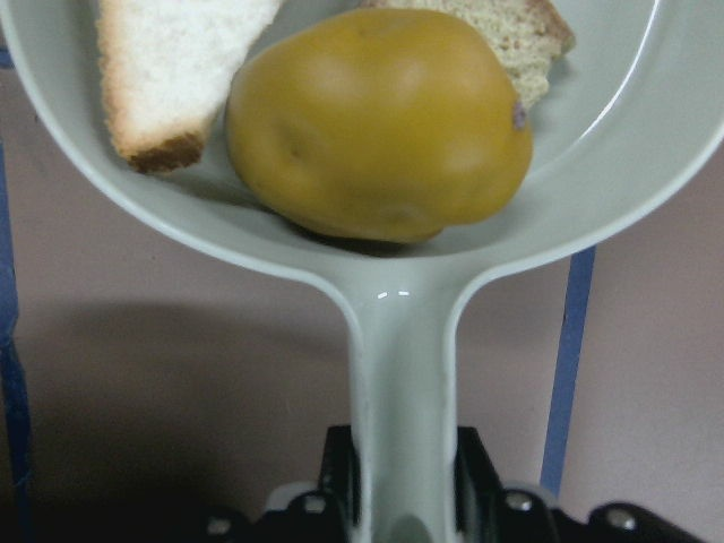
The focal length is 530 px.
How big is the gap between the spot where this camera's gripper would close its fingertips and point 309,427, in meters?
0.08

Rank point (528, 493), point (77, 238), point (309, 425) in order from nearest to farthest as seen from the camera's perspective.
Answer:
point (528, 493) → point (77, 238) → point (309, 425)

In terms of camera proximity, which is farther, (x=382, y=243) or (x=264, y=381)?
(x=264, y=381)

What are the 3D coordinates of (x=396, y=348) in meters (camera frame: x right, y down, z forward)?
(0.008, 0.020, 0.138)

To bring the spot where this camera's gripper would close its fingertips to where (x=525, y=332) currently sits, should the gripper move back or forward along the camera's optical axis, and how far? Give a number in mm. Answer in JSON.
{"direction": "forward", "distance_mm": 69}

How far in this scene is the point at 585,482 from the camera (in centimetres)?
24.6

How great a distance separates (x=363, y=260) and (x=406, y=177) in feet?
0.09

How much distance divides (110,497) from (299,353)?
0.11 metres

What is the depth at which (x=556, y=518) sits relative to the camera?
0.11m

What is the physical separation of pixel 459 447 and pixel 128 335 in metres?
0.15

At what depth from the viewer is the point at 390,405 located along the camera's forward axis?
13.7cm

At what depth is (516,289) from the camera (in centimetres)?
22.5

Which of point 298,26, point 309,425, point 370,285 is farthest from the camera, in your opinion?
point 309,425

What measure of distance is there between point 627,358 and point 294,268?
172mm

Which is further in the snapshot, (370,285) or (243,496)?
(243,496)

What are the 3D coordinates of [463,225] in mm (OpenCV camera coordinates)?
(27, -13, 145)

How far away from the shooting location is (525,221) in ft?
0.51

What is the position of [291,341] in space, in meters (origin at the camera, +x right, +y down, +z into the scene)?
(-0.031, 0.030, 0.224)

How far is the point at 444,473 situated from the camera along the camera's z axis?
134 millimetres

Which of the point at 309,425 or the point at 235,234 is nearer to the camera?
the point at 235,234

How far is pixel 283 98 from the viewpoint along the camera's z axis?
131 millimetres

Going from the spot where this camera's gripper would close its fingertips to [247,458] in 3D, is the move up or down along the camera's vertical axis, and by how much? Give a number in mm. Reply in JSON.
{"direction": "down", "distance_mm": 26}

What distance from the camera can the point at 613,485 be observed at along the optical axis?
0.811 ft

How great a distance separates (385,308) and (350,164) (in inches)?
1.51

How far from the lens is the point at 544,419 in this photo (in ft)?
0.78

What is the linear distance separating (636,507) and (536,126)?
124mm

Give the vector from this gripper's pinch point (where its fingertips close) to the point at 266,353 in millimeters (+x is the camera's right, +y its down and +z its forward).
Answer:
(-54, -23, 65)
